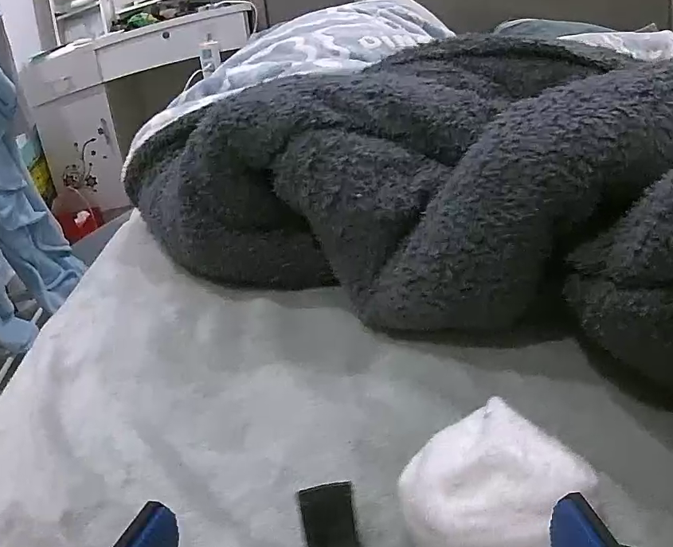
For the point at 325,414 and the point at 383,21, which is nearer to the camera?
the point at 325,414

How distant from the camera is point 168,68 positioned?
1.53m

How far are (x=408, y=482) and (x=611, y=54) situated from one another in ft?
1.20

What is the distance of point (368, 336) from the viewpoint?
275 mm

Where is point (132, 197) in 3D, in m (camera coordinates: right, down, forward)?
(-0.192, -0.078, 0.432)

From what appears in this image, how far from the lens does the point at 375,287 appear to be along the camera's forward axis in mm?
273

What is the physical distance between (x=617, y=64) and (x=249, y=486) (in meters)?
0.39

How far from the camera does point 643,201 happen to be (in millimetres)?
165

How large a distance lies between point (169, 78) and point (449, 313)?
1.63 m

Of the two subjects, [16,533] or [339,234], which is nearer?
[16,533]

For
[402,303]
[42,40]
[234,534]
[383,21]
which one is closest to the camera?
[234,534]

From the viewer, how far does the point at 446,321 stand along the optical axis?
251 mm

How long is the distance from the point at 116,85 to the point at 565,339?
1.62 m

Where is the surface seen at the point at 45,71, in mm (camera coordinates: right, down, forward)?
(-948, -710, 1308)

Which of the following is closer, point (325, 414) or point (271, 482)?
point (271, 482)

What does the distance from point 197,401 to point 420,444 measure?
4.59 inches

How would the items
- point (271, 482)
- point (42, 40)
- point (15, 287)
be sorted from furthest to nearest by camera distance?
point (42, 40)
point (15, 287)
point (271, 482)

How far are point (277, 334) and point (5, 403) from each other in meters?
0.20

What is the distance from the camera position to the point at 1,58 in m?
0.81

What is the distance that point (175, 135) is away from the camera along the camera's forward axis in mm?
393

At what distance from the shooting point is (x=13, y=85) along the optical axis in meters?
0.90

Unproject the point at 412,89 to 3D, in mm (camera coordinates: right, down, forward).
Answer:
(47, -120, 297)

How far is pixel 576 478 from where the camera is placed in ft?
0.43
